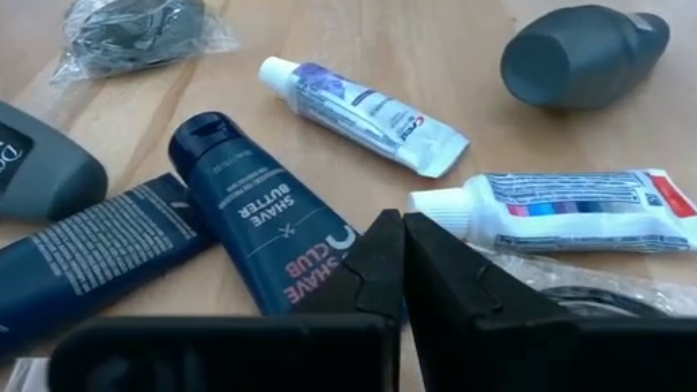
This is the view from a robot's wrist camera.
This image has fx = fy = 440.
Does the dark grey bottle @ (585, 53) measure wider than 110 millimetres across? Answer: no
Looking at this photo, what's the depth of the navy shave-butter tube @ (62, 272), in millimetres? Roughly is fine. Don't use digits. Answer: one hundred thirty-four millimetres
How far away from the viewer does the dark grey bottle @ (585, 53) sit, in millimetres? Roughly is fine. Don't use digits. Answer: one hundred seventy-six millimetres
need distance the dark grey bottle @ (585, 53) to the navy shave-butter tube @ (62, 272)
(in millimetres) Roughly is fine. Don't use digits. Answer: two hundred three millimetres
